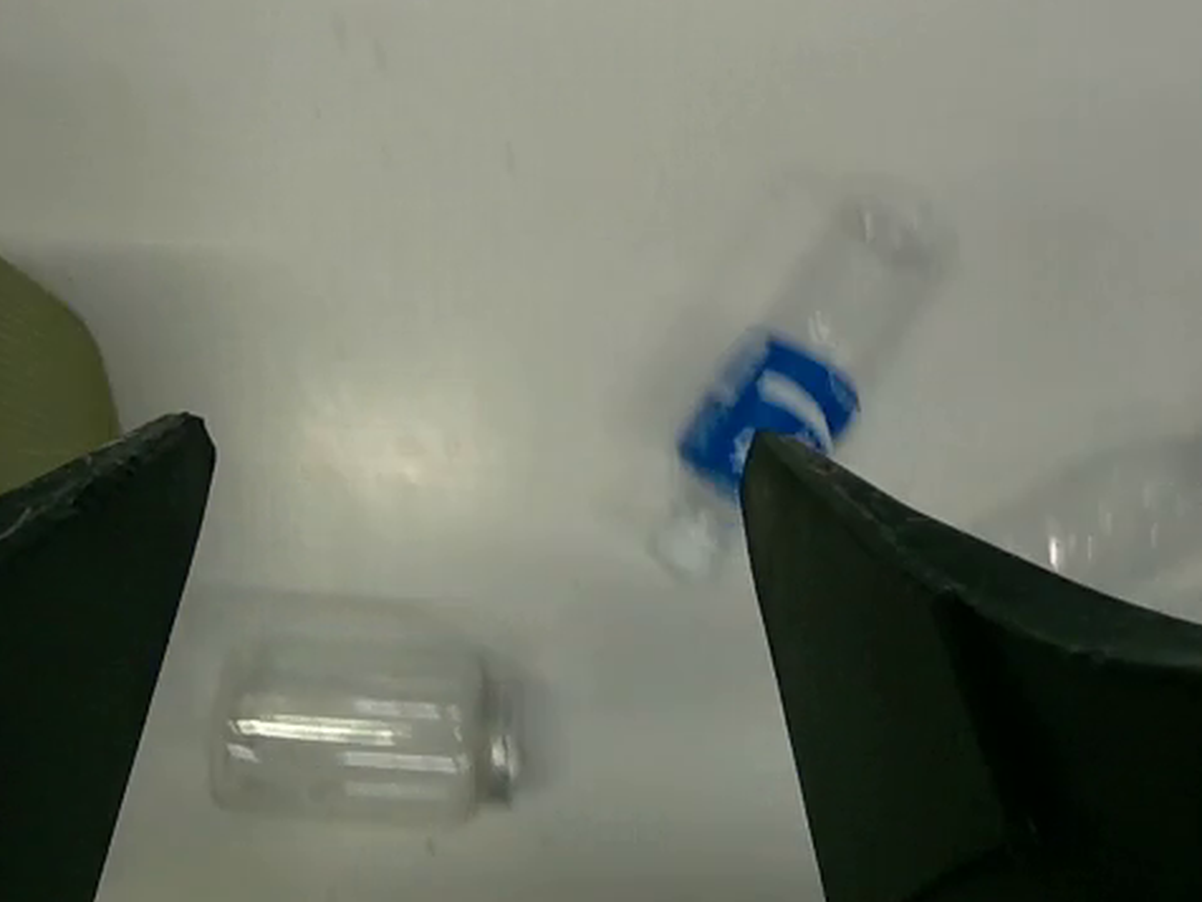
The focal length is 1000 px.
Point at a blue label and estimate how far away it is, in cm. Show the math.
Position in the image: (779, 390)
Opposite edges: (723, 489), (815, 356)
Size in pixels = √((815 − 723)² + (489 − 356)²) = 162 px
Actual size ≈ 7.2 cm
Depth = focal length × actual size / size in pixels = 1000 × 7.2 / 162 = 44.4 cm
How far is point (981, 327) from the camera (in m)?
0.511
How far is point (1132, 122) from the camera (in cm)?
53.5
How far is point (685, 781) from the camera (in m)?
0.465
